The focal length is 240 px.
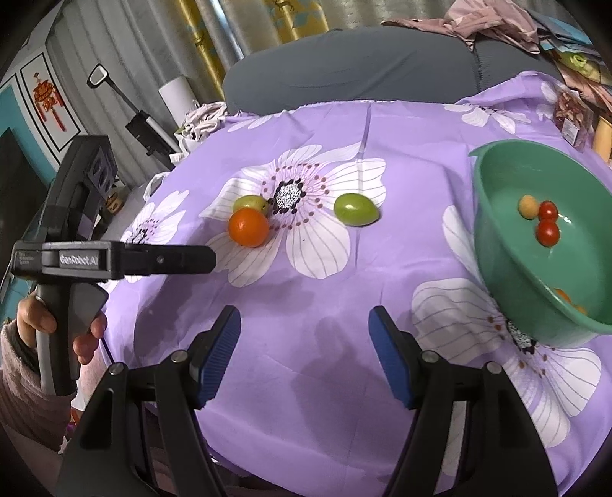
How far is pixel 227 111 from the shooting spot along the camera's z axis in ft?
2.220

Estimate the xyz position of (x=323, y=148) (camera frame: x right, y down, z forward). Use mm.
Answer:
(25, -157, 338)

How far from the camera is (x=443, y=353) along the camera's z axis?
0.118 meters

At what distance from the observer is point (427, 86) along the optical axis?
1.351 feet

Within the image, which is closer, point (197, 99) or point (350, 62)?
point (350, 62)

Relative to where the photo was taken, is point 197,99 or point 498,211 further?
point 197,99

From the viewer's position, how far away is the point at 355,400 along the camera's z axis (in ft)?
0.415

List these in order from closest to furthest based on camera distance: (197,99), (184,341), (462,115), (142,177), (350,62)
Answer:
(184,341) → (462,115) → (350,62) → (197,99) → (142,177)

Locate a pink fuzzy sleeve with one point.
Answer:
[19,398]

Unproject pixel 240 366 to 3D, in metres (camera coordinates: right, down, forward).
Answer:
(-0.052, 0.091, 0.162)

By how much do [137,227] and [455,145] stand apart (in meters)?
0.587

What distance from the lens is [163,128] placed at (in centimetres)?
124.0

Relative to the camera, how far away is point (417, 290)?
160 millimetres

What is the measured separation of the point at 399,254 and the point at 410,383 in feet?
0.470

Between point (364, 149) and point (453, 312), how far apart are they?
0.251 meters

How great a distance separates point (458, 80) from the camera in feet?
1.198

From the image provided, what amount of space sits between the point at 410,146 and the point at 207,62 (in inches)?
46.15

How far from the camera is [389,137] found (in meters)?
0.331
